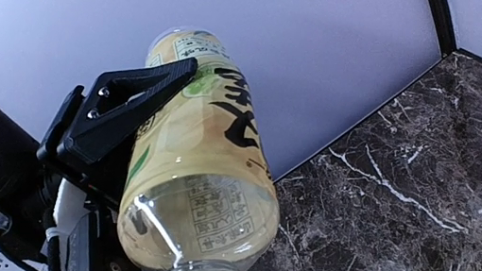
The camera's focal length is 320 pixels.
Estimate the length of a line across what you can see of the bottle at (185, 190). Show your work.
Actual size ≈ 5.9 cm
Endpoints: (126, 180), (278, 207)
Apparent size = √((278 − 126)² + (207 − 180)²) = 154 px
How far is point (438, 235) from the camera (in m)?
0.34
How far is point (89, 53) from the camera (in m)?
0.45
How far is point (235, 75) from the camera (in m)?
0.17
